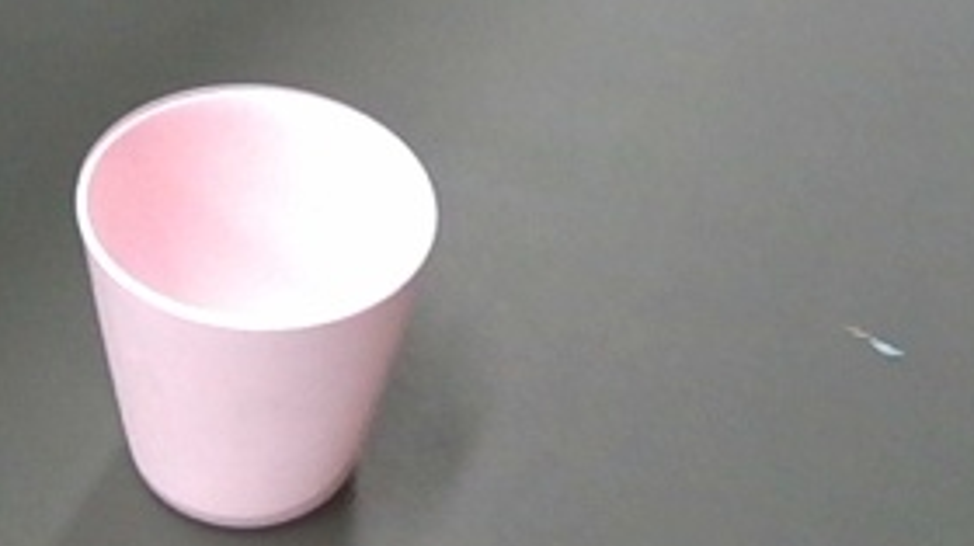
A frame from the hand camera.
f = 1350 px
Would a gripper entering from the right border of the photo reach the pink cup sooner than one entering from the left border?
No
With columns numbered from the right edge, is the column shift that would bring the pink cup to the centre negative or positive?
Negative
